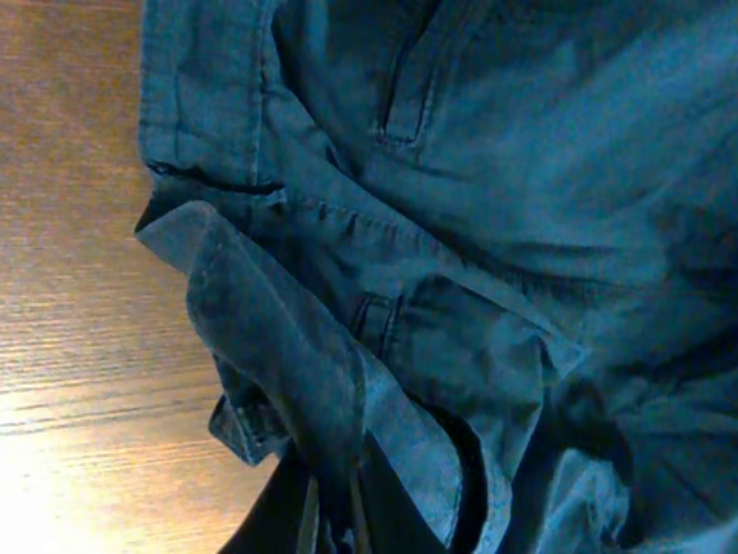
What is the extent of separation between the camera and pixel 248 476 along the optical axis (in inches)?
9.35

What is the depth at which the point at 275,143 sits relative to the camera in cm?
19.5

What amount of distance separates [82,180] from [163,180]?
0.029m

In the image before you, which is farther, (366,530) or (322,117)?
(322,117)

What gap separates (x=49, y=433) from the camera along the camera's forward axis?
0.202 m

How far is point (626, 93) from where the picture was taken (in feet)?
0.733

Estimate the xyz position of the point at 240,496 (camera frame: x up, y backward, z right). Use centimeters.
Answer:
(-10.7, -23.9, -6.3)

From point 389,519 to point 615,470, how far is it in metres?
0.259

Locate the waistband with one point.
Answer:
(306, 370)

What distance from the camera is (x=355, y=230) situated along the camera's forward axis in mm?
213

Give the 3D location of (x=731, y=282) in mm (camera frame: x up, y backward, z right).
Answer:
(-3, -273, 191)

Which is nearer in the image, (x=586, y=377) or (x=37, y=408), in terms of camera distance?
(x=37, y=408)

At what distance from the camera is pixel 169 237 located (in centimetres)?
19.0

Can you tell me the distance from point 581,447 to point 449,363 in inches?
3.58

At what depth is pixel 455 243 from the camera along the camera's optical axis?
0.229 m

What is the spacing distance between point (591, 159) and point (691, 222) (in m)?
0.071

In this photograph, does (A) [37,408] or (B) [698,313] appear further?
(B) [698,313]

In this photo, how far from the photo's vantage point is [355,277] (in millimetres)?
218
